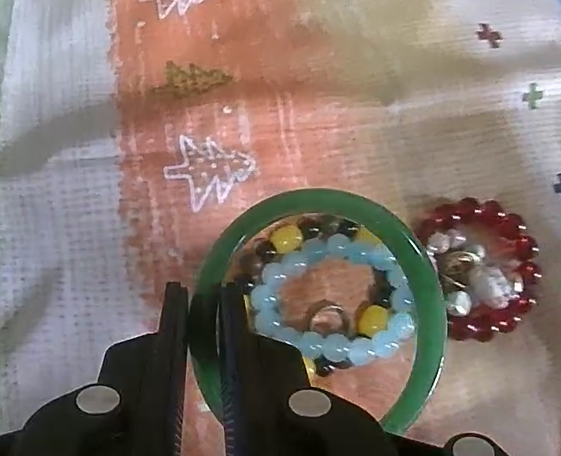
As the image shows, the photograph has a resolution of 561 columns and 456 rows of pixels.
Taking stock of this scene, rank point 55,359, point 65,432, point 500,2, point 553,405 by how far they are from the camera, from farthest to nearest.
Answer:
1. point 500,2
2. point 553,405
3. point 55,359
4. point 65,432

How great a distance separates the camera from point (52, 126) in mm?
245

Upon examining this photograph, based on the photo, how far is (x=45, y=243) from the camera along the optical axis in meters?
0.221

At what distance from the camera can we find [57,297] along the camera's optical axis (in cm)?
21.2

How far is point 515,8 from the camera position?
312mm

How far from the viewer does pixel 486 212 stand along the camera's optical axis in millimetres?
248

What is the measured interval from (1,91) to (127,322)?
0.478 ft

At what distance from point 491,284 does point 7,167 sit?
0.232 metres

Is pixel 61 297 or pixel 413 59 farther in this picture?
pixel 413 59

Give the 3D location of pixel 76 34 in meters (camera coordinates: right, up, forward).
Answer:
(-0.115, 0.110, 0.272)

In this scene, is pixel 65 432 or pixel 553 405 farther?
pixel 553 405

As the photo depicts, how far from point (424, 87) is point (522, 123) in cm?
6.2

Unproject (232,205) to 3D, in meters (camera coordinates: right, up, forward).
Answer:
(-0.022, 0.010, 0.241)

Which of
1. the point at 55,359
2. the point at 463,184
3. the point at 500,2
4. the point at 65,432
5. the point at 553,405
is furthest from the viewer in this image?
the point at 500,2

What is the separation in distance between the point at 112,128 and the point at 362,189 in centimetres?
12.4

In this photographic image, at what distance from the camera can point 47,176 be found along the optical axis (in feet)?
0.723

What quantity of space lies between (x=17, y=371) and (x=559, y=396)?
246 mm

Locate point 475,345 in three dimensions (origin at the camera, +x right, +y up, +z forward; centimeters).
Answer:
(9.1, -5.5, 23.1)

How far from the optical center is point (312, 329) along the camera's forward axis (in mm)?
224

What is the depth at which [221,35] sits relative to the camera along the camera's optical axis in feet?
0.929

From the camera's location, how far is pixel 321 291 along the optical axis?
0.234 meters

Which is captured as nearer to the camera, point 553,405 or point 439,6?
point 553,405

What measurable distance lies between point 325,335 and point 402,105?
0.405ft
